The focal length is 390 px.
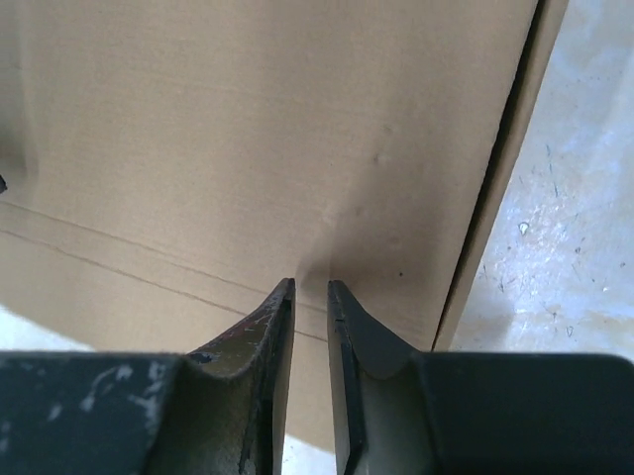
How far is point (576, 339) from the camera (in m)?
0.188

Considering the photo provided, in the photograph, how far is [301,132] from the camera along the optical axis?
14.1 centimetres

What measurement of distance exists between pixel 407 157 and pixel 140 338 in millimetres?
154

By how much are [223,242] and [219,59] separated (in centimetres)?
7.1

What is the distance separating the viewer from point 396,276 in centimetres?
14.3

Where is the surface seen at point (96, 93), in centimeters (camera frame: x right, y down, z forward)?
(-9.4, -6.3, 16.4)

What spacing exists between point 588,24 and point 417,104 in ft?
0.309

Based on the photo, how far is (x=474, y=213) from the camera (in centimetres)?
13.3

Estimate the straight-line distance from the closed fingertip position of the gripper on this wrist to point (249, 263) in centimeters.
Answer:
2.9

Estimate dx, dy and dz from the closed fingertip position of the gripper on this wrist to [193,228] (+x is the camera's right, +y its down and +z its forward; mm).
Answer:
(-49, -26, 16)

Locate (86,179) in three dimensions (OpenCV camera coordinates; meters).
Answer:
(-0.106, -0.028, 0.178)

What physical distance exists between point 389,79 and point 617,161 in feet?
0.372

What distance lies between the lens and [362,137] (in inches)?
5.31

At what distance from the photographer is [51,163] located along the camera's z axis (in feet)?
0.597

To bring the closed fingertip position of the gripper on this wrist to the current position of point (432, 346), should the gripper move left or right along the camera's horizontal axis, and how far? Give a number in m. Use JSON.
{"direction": "right", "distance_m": 0.047}

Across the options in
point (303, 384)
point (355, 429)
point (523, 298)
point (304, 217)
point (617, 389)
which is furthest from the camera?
point (523, 298)

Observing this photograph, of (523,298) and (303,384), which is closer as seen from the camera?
(303,384)

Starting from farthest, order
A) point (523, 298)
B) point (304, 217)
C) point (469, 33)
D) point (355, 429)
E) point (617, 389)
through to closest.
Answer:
point (523, 298), point (304, 217), point (469, 33), point (355, 429), point (617, 389)

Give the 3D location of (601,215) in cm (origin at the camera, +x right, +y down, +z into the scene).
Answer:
(12.8, -1.1, 17.2)

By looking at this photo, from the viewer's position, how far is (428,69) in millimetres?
124

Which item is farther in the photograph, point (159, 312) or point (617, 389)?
point (159, 312)

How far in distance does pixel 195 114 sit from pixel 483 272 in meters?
0.153

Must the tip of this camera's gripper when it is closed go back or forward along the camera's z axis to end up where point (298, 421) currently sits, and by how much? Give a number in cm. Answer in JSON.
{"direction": "forward", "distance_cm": 2.8}

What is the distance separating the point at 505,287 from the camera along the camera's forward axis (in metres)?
0.193

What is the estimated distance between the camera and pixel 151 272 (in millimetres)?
179

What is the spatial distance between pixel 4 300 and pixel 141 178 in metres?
0.134

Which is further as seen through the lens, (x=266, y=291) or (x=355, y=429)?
(x=266, y=291)
